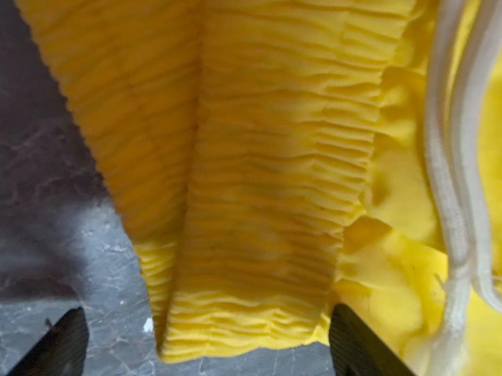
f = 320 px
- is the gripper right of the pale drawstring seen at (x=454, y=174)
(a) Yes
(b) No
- b
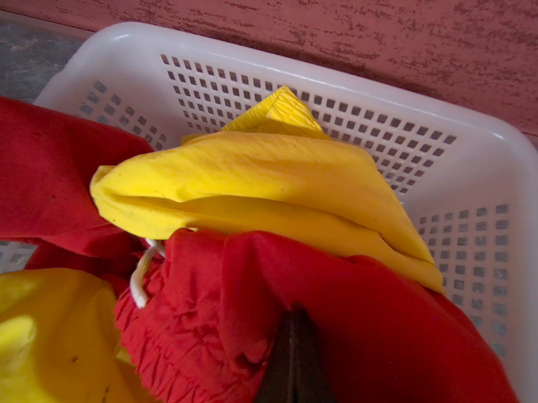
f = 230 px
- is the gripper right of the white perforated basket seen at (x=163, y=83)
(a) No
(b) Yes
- b
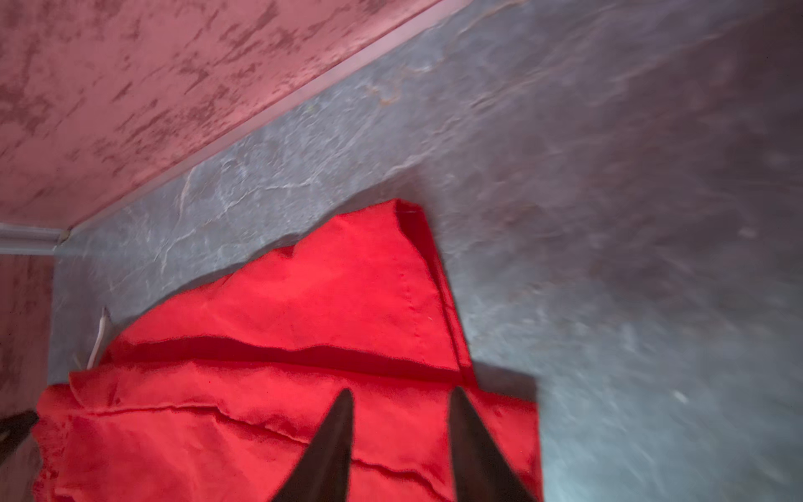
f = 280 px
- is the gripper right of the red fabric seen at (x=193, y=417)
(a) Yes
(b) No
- a
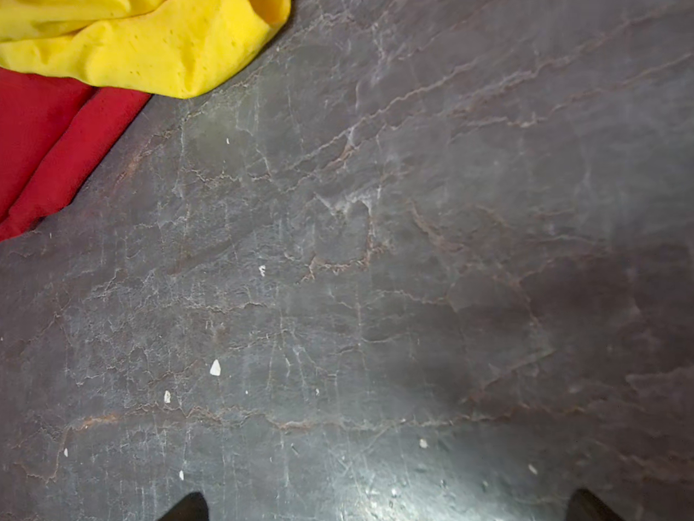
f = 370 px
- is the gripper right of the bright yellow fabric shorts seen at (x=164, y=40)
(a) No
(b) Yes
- b
